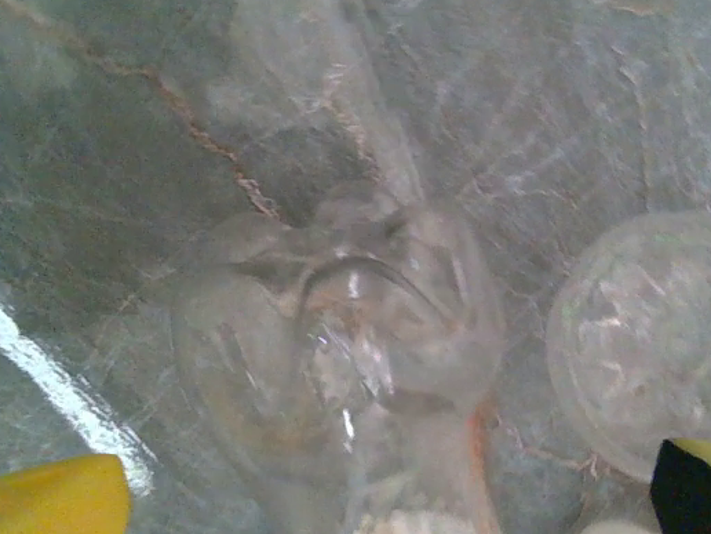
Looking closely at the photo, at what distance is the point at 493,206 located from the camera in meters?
0.147

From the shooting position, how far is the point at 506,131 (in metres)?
0.140

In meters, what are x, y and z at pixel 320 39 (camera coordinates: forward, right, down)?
(0.118, -0.008, -0.049)

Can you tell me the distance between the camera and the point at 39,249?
11.6 cm

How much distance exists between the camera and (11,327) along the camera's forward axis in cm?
12.0

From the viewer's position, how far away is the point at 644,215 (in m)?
0.166

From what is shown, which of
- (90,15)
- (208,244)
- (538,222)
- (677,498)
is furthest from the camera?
(538,222)

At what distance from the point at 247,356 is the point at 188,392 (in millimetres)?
19

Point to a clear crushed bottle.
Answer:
(339, 351)

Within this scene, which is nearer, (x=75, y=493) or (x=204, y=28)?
(x=75, y=493)

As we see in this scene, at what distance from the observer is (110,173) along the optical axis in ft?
0.376

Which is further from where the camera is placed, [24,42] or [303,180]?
[303,180]

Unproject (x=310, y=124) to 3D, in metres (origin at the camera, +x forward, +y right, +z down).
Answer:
(0.124, -0.010, -0.032)

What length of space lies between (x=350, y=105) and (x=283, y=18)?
0.076ft

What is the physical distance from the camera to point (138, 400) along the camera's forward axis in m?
0.135

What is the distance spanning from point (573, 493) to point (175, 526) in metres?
0.148

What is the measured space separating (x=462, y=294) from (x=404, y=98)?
57 mm

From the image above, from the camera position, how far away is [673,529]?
84 mm
